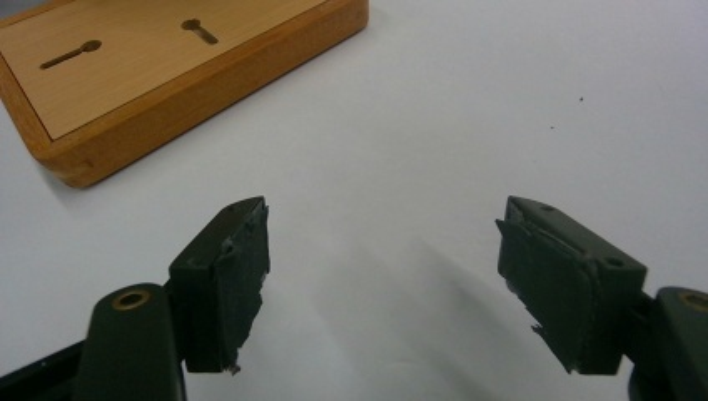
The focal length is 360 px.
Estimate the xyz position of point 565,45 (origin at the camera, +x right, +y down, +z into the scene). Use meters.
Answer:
(0.112, -0.081, 0.190)

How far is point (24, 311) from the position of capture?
0.124m

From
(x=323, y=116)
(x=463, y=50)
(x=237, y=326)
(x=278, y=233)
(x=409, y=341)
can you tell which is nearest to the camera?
(x=237, y=326)

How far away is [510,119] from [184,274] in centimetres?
14.9

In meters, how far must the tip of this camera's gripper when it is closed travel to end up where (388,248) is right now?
0.022

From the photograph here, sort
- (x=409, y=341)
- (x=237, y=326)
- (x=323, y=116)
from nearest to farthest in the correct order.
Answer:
(x=237, y=326) < (x=409, y=341) < (x=323, y=116)

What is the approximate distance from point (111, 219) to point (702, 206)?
0.741ft

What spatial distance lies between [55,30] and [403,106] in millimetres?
179

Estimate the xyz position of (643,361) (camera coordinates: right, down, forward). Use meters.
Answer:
(0.049, 0.027, 0.061)

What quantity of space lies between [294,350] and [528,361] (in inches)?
2.79

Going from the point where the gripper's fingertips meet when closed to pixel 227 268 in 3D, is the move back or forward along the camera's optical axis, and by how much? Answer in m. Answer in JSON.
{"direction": "back", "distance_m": 0.042}

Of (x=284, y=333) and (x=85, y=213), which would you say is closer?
(x=284, y=333)

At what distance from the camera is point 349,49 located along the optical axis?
19.6 centimetres

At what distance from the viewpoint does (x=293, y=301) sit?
122 millimetres

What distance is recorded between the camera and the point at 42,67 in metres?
0.167

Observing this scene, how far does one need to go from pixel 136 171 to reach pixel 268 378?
10.6 cm

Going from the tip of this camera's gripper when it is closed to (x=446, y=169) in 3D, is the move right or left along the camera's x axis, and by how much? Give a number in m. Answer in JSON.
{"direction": "right", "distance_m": 0.029}

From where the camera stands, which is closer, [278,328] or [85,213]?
[278,328]

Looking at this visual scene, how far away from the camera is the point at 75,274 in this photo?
13.1cm

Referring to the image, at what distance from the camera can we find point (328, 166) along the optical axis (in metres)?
0.153

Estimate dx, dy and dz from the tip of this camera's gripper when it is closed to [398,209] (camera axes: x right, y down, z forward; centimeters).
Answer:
(0.8, -0.3, 2.7)

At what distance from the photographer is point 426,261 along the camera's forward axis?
0.417 feet

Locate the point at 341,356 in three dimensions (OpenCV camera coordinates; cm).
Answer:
(-0.4, 4.8, 11.1)

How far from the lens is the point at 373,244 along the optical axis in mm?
132

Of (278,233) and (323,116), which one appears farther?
(323,116)

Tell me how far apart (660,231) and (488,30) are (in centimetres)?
13.2

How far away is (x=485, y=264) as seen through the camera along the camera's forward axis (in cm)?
12.5
